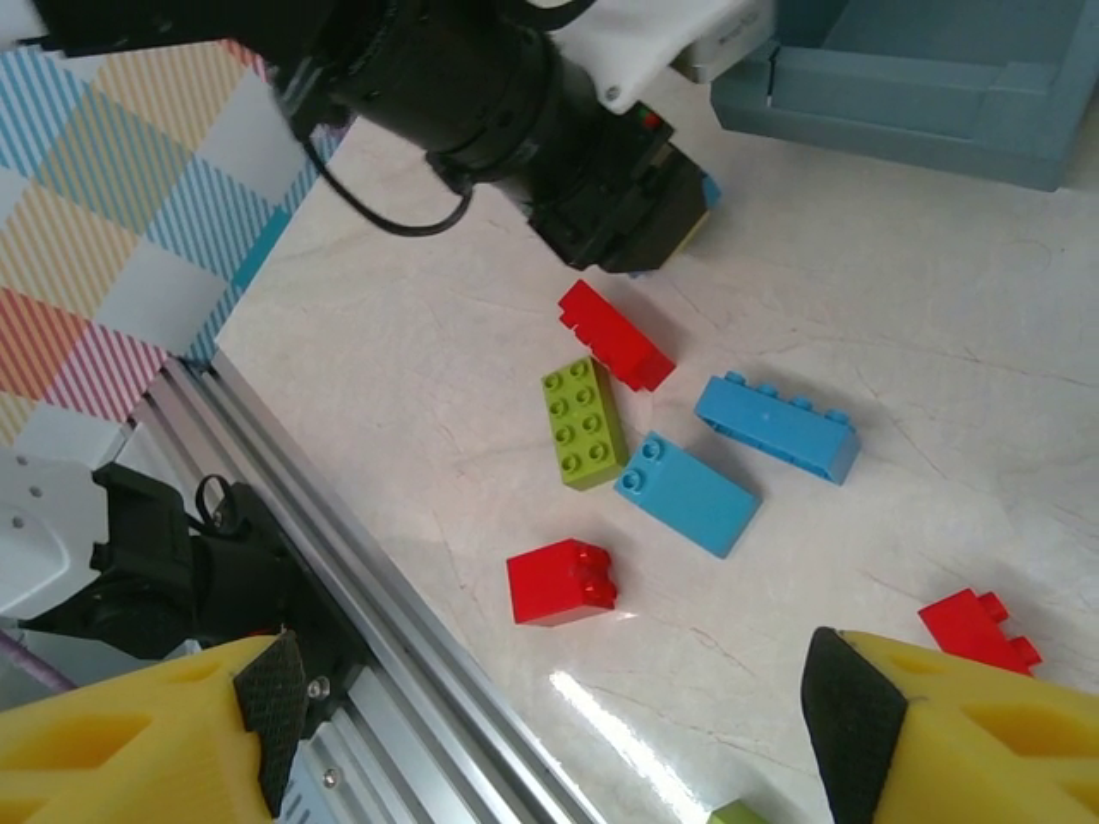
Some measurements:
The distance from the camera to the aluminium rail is 40 centimetres.
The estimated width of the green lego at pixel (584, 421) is 4 centimetres.
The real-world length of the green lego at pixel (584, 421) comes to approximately 7 centimetres.
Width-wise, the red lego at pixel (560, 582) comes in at 5 centimetres.
